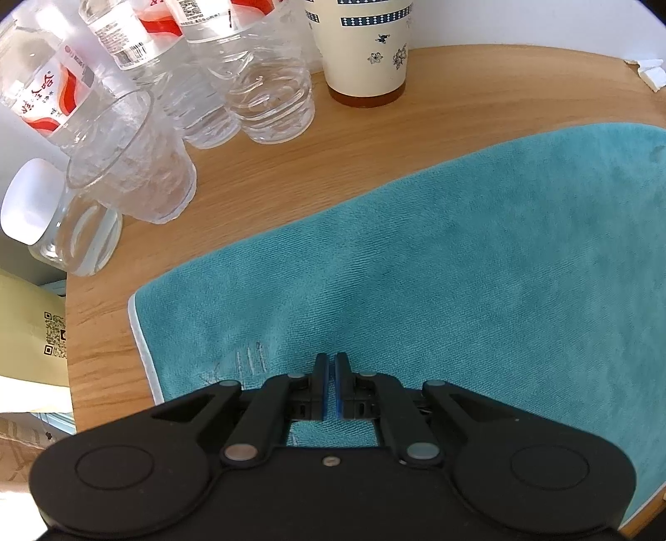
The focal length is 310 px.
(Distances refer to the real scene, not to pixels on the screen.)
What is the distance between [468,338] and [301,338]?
0.10 meters

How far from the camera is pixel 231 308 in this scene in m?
0.20

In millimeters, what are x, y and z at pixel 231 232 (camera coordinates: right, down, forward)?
(-77, -40, 222)

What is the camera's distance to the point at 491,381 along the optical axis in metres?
0.16

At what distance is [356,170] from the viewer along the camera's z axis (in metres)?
0.22

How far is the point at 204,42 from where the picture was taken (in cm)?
13.4

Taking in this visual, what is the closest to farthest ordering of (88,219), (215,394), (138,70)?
(215,394) < (138,70) < (88,219)

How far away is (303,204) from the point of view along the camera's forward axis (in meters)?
0.22

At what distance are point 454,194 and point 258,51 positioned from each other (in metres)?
0.16

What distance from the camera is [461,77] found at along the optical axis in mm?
222

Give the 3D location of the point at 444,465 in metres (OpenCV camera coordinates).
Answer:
(0.023, 0.037, 0.055)

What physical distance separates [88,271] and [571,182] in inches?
16.56

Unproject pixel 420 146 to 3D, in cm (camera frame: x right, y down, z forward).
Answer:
(6.4, -10.6, 21.5)

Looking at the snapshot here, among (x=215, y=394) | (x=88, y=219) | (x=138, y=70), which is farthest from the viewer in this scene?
(x=88, y=219)

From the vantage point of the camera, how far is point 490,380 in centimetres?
16.0

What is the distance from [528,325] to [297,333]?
0.14 m

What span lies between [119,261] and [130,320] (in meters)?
0.07

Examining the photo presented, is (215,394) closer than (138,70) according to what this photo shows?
Yes

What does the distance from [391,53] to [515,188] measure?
0.14 meters

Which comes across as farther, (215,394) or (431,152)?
(431,152)

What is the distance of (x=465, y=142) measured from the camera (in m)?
0.21

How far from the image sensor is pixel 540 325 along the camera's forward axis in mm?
162

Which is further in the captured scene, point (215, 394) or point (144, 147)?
point (144, 147)
